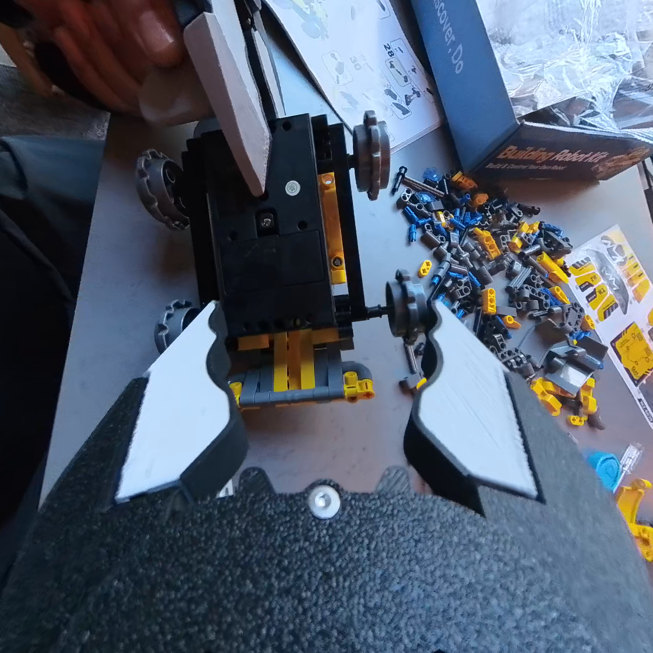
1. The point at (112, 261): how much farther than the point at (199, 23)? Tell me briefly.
Something like 0.061 m.
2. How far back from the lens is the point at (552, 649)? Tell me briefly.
That's 0.036 m.
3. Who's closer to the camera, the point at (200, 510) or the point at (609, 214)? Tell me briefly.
the point at (200, 510)
